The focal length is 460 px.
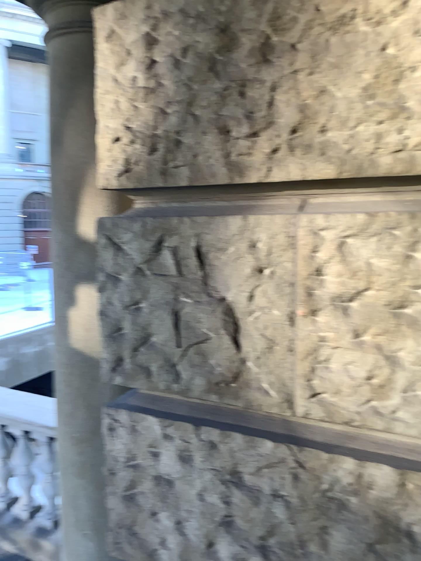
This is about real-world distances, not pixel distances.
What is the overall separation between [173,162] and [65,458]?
133 cm

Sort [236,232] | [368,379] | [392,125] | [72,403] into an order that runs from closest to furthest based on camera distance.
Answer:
1. [392,125]
2. [368,379]
3. [236,232]
4. [72,403]

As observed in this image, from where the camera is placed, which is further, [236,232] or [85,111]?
[85,111]

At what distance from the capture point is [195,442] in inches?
45.0

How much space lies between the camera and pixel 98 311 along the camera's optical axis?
123 cm

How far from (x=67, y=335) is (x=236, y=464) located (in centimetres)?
94

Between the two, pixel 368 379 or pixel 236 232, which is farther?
pixel 236 232

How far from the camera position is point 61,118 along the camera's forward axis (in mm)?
1722

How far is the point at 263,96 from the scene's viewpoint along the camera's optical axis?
98 cm

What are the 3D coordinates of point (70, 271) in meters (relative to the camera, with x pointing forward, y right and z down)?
(1.77, -0.53, -0.01)

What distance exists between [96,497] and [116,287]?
1.09m

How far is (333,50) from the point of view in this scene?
0.92 meters

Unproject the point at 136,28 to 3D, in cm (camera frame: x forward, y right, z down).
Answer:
(110, -17, -58)

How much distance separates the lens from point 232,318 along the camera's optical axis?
107 cm

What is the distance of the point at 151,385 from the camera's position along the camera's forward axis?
1.19 metres

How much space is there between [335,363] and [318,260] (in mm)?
219

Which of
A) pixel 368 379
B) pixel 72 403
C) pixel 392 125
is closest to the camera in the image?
pixel 392 125

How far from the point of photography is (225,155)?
1036mm

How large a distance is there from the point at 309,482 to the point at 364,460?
14 centimetres

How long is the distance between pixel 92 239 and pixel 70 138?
385 mm

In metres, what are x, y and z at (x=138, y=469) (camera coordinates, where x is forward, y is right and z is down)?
(1.23, -0.19, 0.52)

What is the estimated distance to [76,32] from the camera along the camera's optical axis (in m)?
1.65

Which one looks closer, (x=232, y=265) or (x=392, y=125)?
(x=392, y=125)
